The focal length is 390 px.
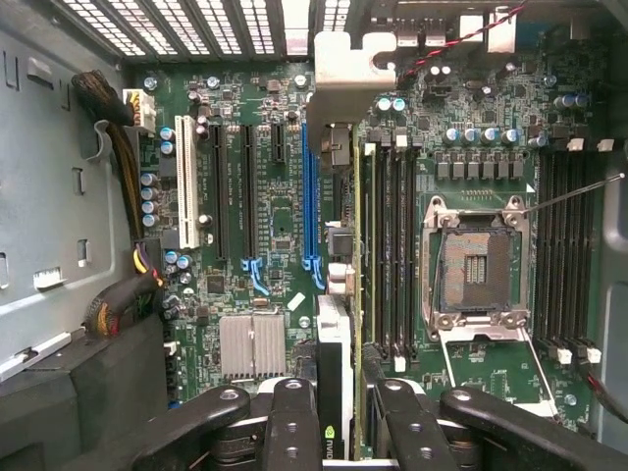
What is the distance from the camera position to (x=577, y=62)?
262 millimetres

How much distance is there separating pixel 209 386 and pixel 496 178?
0.817 ft

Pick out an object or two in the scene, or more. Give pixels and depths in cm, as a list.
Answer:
- bare processor socket (481,259): 27.1 cm
- gpu (334,354): 12.5 cm

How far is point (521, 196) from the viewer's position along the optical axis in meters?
0.268

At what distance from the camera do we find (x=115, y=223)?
243mm

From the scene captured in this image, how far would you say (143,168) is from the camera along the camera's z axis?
0.262 meters

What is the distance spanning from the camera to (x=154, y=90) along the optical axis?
258 millimetres

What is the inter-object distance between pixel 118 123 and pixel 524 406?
0.952 ft

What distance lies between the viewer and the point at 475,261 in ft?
0.888

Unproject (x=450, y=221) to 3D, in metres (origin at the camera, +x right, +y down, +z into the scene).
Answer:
(0.094, -0.013, 0.264)

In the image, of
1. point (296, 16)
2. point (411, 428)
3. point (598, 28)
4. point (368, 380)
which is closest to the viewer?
point (411, 428)

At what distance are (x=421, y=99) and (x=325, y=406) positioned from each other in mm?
215

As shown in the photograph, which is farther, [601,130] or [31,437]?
[601,130]

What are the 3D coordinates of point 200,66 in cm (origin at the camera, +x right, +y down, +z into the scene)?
(-7.5, -11.6, 25.7)

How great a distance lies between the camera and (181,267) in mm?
260

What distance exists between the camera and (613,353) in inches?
10.49

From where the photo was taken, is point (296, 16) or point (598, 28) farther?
point (598, 28)

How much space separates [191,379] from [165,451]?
0.211 metres
